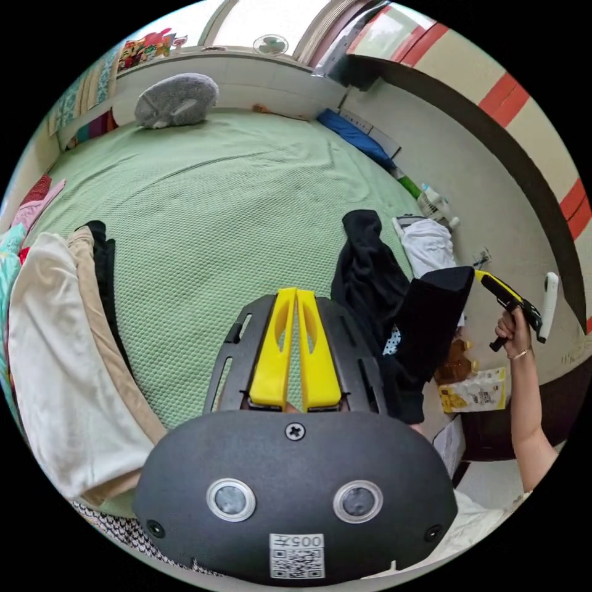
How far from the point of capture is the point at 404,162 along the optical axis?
793 millimetres

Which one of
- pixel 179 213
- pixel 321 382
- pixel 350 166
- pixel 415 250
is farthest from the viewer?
pixel 350 166

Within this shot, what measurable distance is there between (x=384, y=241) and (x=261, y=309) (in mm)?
430

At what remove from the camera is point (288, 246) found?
30.3cm

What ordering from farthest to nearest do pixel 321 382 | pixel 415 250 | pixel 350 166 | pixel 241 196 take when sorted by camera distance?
pixel 350 166
pixel 415 250
pixel 241 196
pixel 321 382

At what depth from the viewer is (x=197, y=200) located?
0.27 m

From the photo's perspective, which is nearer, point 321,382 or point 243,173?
point 321,382

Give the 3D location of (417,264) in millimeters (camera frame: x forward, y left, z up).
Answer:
(403, -323, 98)

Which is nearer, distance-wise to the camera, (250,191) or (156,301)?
(156,301)

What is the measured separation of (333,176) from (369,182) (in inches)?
8.07

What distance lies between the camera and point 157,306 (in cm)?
19.0

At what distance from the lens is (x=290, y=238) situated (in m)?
0.31

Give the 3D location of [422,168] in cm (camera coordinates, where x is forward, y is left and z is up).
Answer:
(71.9, -77.3, 82.5)

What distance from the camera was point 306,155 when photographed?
498mm

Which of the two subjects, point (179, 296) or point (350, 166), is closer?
point (179, 296)

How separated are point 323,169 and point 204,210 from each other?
1.400 feet

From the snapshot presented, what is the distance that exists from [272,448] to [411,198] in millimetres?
1102

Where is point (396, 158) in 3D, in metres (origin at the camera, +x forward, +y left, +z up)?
(0.817, -0.654, 0.956)

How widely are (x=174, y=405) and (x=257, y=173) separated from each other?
49.6 centimetres

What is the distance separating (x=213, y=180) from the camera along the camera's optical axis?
30.5 cm

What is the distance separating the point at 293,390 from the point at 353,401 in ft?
0.60

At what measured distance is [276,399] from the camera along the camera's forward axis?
0.06m

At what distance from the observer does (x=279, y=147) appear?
0.47 meters
